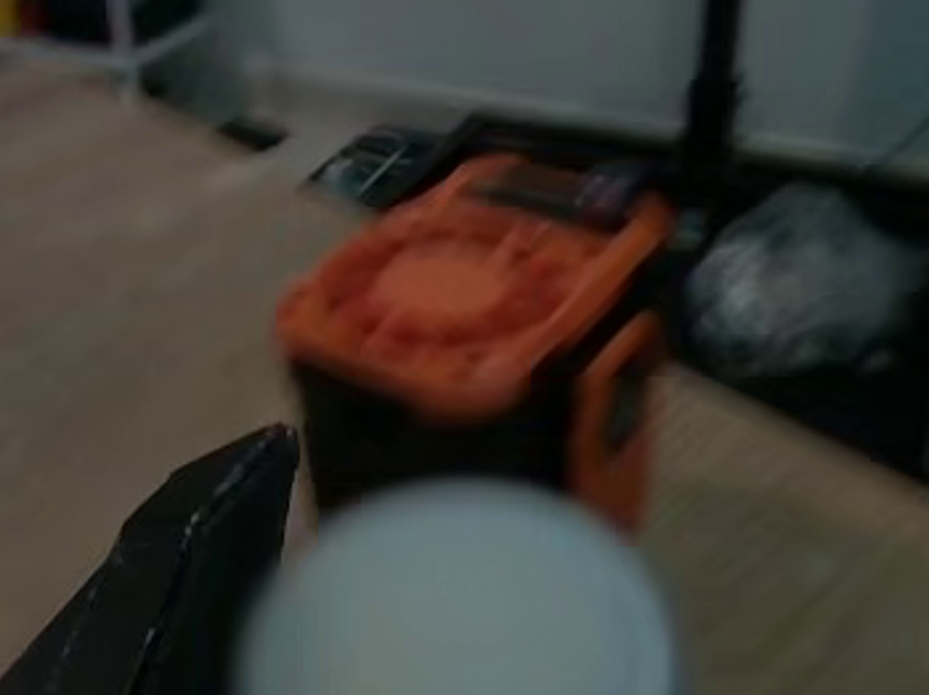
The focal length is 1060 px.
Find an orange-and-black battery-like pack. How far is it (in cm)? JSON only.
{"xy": [473, 335], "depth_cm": 20.2}
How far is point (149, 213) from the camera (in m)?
0.410
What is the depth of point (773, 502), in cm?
27.1
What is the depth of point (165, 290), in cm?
36.3
